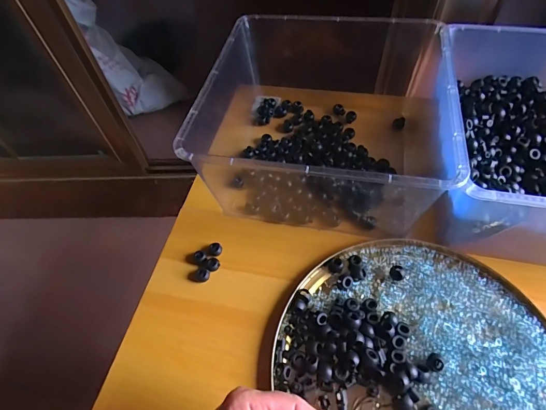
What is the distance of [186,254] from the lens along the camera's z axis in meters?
0.447

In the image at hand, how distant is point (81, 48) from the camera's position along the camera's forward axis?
82.2 centimetres

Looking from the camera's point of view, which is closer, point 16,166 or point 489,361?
point 489,361

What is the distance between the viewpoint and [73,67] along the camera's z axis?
0.835 meters

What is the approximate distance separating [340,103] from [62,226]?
108.5 centimetres

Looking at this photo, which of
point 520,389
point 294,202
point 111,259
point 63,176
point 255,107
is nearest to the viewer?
point 520,389

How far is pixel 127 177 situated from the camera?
1.167 metres

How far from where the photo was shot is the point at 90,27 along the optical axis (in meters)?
1.120

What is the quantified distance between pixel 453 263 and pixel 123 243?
3.416 feet

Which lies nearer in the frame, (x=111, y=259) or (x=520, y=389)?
(x=520, y=389)

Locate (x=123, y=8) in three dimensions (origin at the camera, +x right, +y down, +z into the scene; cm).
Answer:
(-59.6, -77.9, 134.0)

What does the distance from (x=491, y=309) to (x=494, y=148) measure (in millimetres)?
213

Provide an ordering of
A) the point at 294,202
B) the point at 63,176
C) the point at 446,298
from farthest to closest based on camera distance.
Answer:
the point at 63,176, the point at 294,202, the point at 446,298

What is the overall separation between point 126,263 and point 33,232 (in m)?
0.346

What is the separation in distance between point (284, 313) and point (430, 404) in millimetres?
165

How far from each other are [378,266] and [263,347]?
6.64 inches

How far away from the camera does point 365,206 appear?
0.456 meters

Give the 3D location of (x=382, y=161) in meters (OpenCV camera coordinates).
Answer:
(0.163, -0.065, 0.503)

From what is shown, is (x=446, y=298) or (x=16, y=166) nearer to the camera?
(x=446, y=298)

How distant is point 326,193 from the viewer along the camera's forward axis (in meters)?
0.471

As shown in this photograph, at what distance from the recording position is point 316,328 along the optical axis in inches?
14.49

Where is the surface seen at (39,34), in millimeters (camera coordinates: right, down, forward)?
(-523, -380, 754)

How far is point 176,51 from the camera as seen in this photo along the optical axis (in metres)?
1.422
